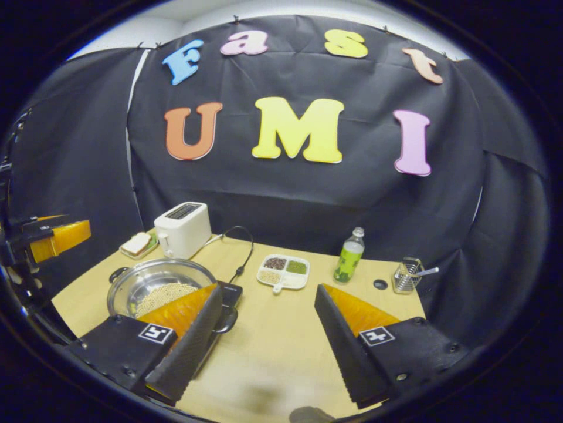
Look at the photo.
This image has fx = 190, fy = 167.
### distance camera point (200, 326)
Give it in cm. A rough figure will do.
Around 8 cm.

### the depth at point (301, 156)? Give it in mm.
Around 700 mm.

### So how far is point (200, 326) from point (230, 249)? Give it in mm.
Around 617 mm.

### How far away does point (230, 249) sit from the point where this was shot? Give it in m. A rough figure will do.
Around 0.67 m.

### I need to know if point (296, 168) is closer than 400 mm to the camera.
No.

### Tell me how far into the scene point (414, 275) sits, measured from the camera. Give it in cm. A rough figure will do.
Around 43 cm.

